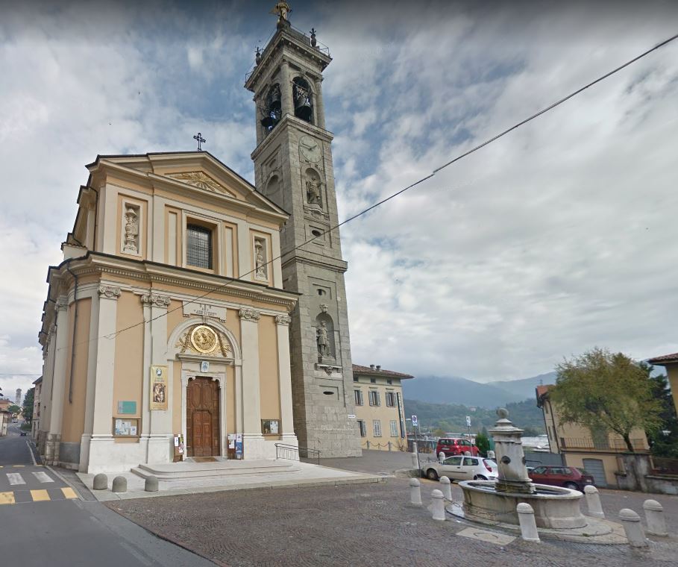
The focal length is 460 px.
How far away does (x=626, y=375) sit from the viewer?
83.5 feet

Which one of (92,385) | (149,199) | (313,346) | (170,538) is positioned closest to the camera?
(170,538)

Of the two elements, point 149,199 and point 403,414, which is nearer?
point 149,199

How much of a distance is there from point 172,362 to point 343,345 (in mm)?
11604

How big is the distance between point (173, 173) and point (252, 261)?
564 cm

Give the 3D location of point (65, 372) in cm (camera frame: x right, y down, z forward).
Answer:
(-1096, 357, 1836)

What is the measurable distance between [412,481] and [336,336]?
1642 centimetres

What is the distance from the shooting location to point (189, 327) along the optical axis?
19.9m

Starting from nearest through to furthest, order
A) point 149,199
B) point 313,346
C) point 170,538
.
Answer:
point 170,538, point 149,199, point 313,346

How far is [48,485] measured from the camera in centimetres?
1273

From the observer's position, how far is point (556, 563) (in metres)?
7.06

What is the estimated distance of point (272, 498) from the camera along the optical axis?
12305 millimetres

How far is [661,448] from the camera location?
25.2 metres

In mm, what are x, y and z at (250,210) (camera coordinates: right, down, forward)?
(-4607, -3806, 24000)

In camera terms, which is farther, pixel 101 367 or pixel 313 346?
pixel 313 346

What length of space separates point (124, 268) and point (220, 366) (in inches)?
228

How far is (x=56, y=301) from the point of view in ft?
68.2

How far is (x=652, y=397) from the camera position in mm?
25828

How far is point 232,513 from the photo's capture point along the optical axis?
10.1 meters

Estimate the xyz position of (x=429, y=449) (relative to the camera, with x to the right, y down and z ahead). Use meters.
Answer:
(7.19, 13.12, 36.25)

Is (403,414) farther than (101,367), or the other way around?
(403,414)

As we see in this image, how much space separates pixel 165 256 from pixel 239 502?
12.2 m

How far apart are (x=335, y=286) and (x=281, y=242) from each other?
4.36 m
